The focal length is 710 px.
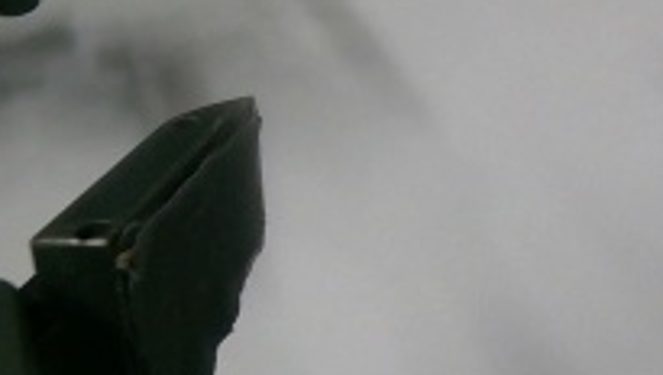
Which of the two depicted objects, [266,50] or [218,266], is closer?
[218,266]

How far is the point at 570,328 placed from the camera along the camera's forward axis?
226 millimetres

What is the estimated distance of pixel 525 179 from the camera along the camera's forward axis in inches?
10.73

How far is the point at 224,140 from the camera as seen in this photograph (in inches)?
3.43

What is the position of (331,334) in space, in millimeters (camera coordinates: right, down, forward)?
(1, 50, 254)

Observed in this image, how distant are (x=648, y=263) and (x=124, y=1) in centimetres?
36.0

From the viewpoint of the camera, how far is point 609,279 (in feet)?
0.763

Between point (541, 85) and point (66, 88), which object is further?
point (66, 88)

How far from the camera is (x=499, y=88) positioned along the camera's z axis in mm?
312

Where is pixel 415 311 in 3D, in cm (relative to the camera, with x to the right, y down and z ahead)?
(3.0, 4.3, 24.9)

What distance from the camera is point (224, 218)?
0.281ft

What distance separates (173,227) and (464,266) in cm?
19.3

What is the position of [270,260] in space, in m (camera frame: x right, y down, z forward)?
(-0.022, 0.027, 0.284)

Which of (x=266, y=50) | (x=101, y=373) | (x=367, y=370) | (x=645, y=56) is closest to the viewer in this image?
(x=101, y=373)

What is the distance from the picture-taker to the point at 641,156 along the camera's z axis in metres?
0.262

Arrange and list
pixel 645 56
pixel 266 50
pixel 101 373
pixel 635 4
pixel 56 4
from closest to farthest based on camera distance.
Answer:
1. pixel 101 373
2. pixel 645 56
3. pixel 635 4
4. pixel 266 50
5. pixel 56 4

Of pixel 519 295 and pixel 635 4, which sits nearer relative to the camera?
pixel 519 295

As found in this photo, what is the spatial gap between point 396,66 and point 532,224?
121 mm

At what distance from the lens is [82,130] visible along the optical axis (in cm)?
37.8

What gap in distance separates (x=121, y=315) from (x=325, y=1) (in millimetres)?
352

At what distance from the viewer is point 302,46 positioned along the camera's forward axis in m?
0.376

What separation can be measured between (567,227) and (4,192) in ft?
0.851

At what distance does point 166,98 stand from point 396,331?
19.3 centimetres
